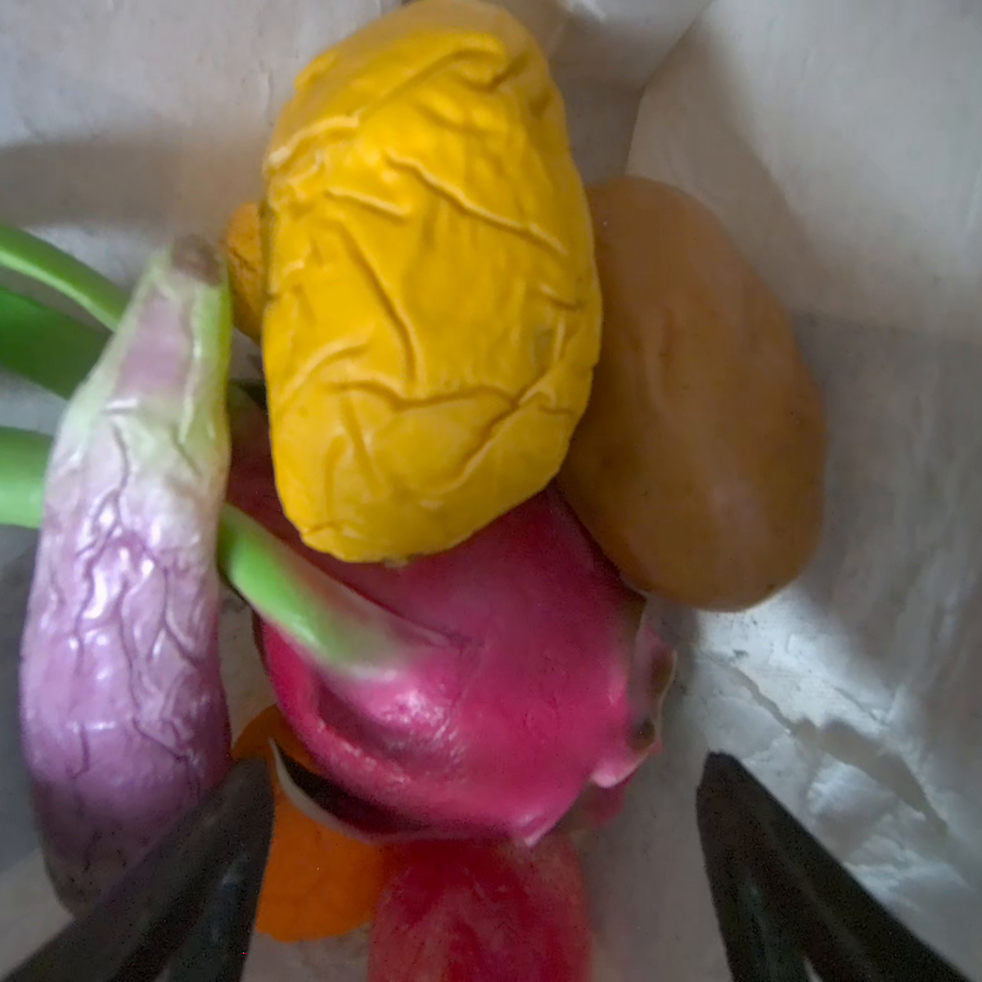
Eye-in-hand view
Query: Which way should I push the pink dragon fruit @ <456, 680> to get it closer to the pale purple eggplant @ <124, 578>: right or left, from the camera's view?
Result: left
Query: Sweeping the pink dragon fruit @ <456, 680> farther from the pale purple eggplant @ <124, 578>: fingers go on which side of the pink dragon fruit @ <456, 680>, right or left, in the camera view?
Result: left
